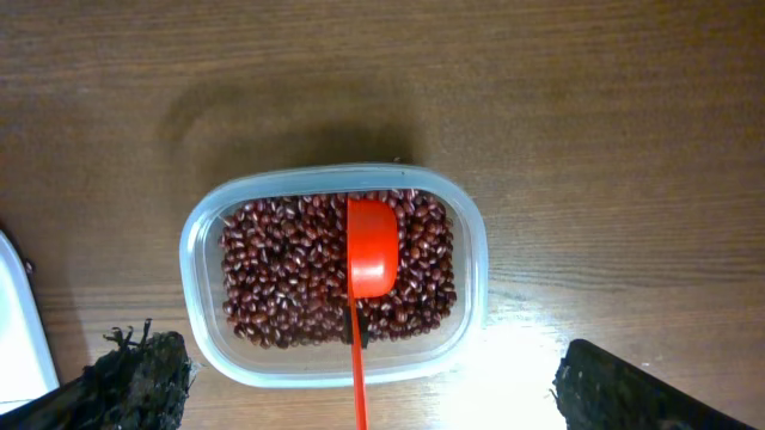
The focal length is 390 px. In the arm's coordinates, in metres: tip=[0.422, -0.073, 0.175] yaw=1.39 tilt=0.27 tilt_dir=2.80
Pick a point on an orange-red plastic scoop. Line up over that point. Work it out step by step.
Orange-red plastic scoop: pixel (373, 227)
Where the gripper would land: (370, 246)
Offset right in the image: about 0.002 m
Offset up in the image: about 0.010 m
Image right, in the arm's axes = (cos(yaw), sin(yaw)) = (cos(1.39), sin(1.39)) = (0.180, 0.984)
Image up, in the arm's axes = (-sin(yaw), cos(yaw)) = (-0.984, 0.180)
Move = offset right * image right + offset up * image up = 0.002 * (0.180, 0.984) + 0.010 * (-0.984, 0.180) = (-0.009, 0.004) m
Target = tip + move = (0.422, -0.073) + (-0.009, 0.004) = (0.413, -0.069) m
Distance to move = sqrt((-0.009)^2 + 0.004^2) = 0.010 m
Lined up to begin with (within 0.02 m)? 0.010 < 0.02, so yes
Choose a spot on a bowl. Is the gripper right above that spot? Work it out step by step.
Bowl: pixel (312, 366)
Where the gripper would land: (370, 246)
Offset right in the image: about -0.033 m
Offset up in the image: about -0.072 m
Image right, in the arm's axes = (cos(yaw), sin(yaw)) = (cos(1.39), sin(1.39)) = (0.180, 0.984)
Image up, in the arm's axes = (-sin(yaw), cos(yaw)) = (-0.984, 0.180)
Move = offset right * image right + offset up * image up = -0.033 * (0.180, 0.984) + (-0.072) * (-0.984, 0.180) = (0.065, -0.045) m
Target = tip + move = (0.422, -0.073) + (0.065, -0.045) = (0.487, -0.118) m
Distance to move = sqrt(0.065^2 + (-0.045)^2) = 0.079 m
Lined up (within 0.02 m)? 0.079 >= 0.02, so no
